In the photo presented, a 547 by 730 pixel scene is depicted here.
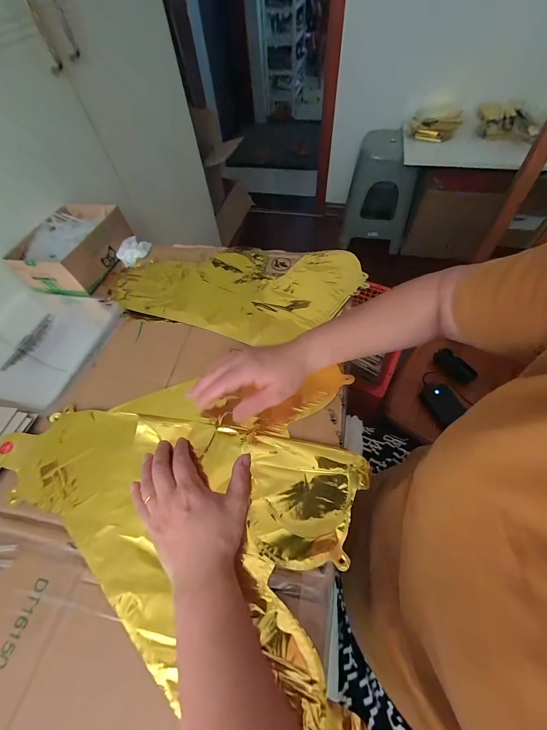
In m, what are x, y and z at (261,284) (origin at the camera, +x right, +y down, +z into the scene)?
(-0.021, -0.141, 0.470)

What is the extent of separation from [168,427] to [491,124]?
2.072m

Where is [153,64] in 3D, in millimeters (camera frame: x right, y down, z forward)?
(-246, -617, 550)

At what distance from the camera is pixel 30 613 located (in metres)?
0.260

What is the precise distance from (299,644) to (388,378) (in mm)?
534

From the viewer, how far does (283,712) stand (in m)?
0.204

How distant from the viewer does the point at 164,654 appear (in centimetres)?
23.5

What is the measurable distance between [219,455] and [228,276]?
31.7cm

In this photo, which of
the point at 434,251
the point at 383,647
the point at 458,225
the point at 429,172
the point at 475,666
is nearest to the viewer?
the point at 475,666

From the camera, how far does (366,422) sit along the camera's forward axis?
26.87 inches

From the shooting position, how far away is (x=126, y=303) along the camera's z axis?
0.459 meters

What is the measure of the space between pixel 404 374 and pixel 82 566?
28.76 inches

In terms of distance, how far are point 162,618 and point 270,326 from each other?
35.5 cm

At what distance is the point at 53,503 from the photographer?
1.013ft

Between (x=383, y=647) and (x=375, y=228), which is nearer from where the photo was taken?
(x=383, y=647)

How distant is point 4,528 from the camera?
0.302 meters

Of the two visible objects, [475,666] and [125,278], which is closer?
[475,666]

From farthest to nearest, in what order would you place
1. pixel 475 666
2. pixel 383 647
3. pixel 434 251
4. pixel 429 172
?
1. pixel 434 251
2. pixel 429 172
3. pixel 383 647
4. pixel 475 666

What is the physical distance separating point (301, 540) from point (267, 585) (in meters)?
0.052

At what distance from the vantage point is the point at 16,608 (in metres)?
0.263

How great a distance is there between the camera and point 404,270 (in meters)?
1.965

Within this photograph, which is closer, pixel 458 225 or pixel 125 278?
pixel 125 278

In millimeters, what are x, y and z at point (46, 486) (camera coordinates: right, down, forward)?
(-272, 145, 319)
